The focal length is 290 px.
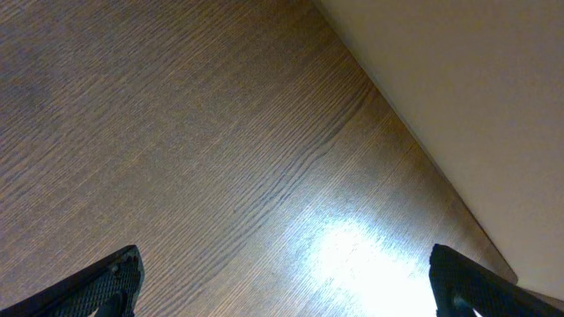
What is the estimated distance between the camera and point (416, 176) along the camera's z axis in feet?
1.219

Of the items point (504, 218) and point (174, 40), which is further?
point (504, 218)

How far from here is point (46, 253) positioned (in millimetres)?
234

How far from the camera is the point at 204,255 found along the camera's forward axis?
27.7 cm

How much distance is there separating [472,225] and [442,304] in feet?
1.295

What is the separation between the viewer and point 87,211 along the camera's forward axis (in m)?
0.244

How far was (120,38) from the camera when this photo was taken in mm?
255

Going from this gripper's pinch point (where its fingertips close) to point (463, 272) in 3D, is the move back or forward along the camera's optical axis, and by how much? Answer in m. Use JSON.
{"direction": "back", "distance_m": 0.018}

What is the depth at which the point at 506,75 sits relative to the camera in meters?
0.232

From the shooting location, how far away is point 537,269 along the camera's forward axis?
37.5 cm

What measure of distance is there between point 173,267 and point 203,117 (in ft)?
0.476

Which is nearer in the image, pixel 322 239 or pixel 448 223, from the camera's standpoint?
pixel 322 239

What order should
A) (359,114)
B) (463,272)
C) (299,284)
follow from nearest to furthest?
(463,272) < (299,284) < (359,114)

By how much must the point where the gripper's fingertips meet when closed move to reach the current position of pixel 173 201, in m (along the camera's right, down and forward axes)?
(-0.100, 0.006, 0.173)

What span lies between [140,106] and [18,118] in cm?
9.1

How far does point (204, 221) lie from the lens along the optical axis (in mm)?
278

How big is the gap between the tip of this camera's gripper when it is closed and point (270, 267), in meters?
0.221

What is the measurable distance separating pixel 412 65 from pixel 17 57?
1.164 ft

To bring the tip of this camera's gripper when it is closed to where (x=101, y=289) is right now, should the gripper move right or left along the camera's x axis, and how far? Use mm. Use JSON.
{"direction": "left", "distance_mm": 47}

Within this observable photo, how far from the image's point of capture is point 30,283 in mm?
230

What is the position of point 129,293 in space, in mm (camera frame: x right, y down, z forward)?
(-46, 42, 88)

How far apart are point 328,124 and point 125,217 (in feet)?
0.742

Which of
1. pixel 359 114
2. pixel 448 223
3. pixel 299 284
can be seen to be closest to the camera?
pixel 299 284

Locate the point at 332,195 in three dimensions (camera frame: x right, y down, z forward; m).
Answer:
(0.061, 0.044, 0.328)

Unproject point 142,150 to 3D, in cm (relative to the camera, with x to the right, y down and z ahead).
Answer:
(-12.5, -0.7, 26.0)

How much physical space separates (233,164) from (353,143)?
14.5 centimetres

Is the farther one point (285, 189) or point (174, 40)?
point (285, 189)
